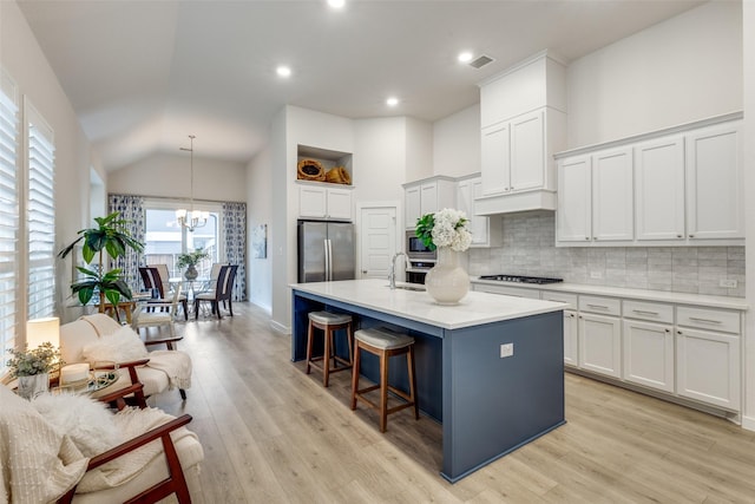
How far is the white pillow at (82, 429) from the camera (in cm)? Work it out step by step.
Edges: (49, 392), (109, 450)
Real size: about 33.2 cm
Apparent size = sqrt((109 - 49)^2 + (450 - 392)^2) = 83 px
Focal length: about 360 px
Depth = focal length * real size / apparent size = 360 * 33.2 / 83 = 144.0 cm
